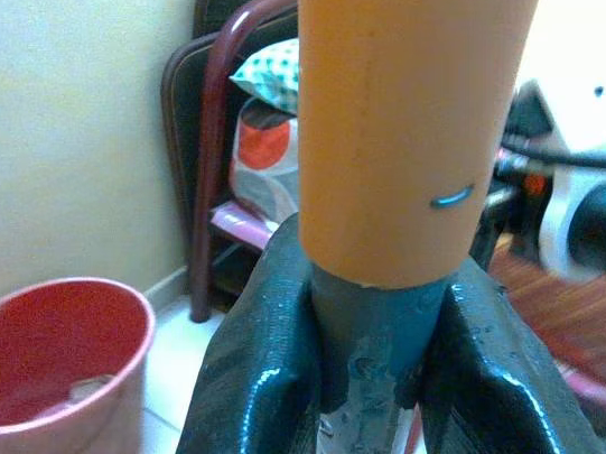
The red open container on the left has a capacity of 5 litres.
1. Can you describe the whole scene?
A large upright cylinder, orange above and grey below, fills the middle of the view, with shiny dark material on both sides of its lower part. Behind it are a dark red tubular frame holding a bag and a checked item, and a red open container near a plain wall. The right side is blurry, with dark and white objects.
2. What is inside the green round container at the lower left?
The container is red, not green; a small pale object is inside.
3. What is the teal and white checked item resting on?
It is resting on top of a pale bag with a reddish-orange spot.
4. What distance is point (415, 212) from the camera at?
About 55 mm
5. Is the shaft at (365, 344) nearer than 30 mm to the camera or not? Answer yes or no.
No
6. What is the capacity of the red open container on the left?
5 litres
